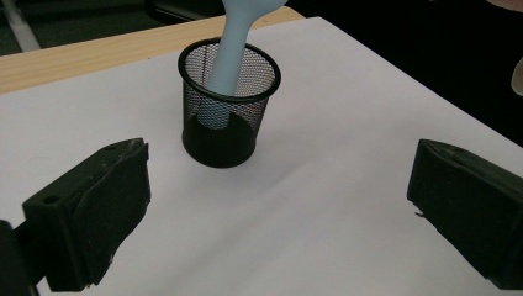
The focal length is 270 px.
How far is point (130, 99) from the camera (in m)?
0.318
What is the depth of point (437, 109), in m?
0.454
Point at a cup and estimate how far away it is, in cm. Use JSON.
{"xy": [222, 117], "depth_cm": 23.1}
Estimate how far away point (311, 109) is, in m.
0.380
